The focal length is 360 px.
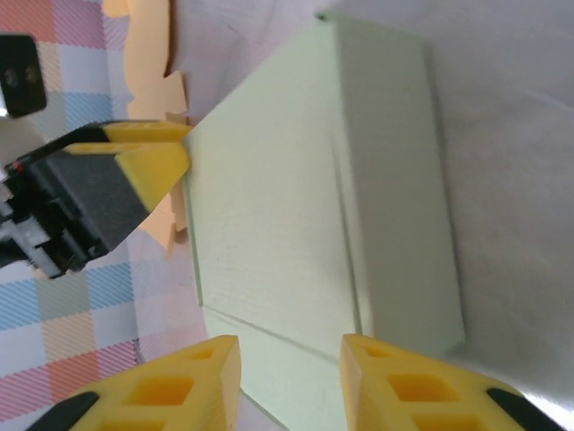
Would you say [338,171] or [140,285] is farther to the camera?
[140,285]

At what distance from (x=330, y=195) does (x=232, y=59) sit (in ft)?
0.56

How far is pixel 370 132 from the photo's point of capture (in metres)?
0.10

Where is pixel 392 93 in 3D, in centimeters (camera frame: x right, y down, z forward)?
(3.2, -3.7, 10.9)

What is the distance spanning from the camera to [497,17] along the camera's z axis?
0.329 feet

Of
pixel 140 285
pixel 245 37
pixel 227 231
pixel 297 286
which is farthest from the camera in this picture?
pixel 140 285

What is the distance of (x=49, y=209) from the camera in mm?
195

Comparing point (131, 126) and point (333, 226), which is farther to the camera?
point (131, 126)

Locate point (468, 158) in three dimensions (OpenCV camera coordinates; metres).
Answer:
(0.057, -0.018, 0.112)

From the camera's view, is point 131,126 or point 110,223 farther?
point 131,126

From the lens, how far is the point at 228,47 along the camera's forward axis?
0.24 metres

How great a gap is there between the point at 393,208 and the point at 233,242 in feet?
0.28

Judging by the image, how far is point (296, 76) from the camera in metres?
0.11

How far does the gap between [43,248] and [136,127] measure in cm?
9.4

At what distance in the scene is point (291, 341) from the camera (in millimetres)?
134

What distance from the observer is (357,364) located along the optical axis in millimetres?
73

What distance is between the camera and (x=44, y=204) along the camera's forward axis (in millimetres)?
194

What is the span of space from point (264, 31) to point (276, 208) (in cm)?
12.2

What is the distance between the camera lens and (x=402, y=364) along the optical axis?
7.2cm

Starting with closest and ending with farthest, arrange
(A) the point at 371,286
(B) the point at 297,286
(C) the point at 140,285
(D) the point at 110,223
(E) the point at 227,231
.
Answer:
1. (A) the point at 371,286
2. (B) the point at 297,286
3. (E) the point at 227,231
4. (D) the point at 110,223
5. (C) the point at 140,285

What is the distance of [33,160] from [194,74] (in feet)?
0.48

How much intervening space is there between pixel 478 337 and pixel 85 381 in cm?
84.1

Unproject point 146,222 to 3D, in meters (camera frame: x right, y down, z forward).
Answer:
(-0.191, 0.009, 0.483)
